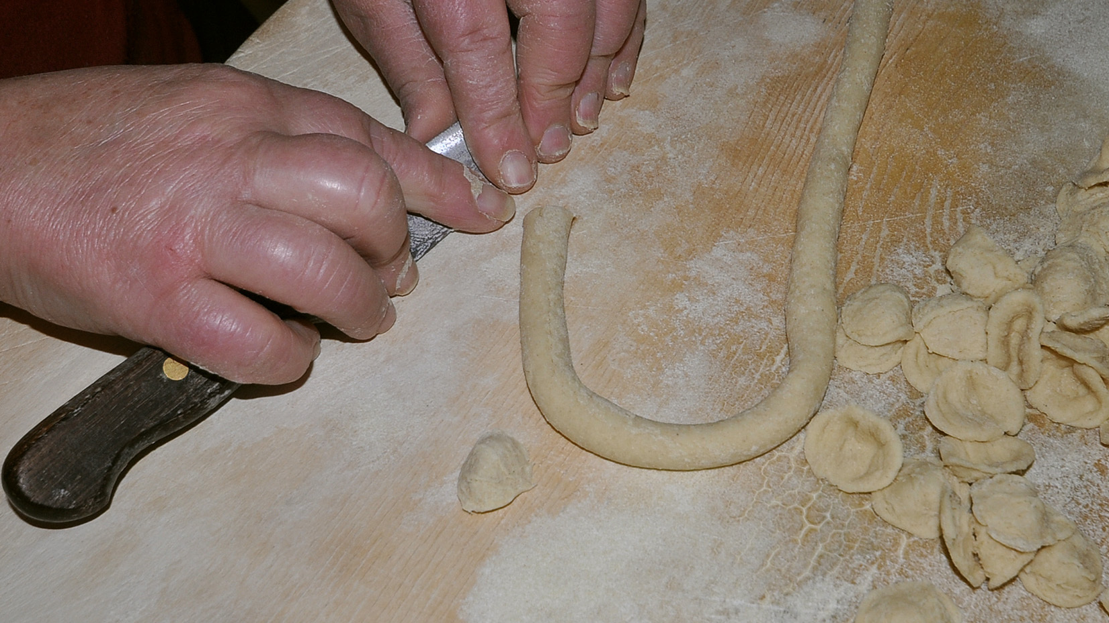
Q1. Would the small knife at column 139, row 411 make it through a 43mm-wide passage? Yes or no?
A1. yes

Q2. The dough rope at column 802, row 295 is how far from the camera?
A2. Around 318mm.

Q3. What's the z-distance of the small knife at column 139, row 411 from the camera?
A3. I'd estimate 292mm.

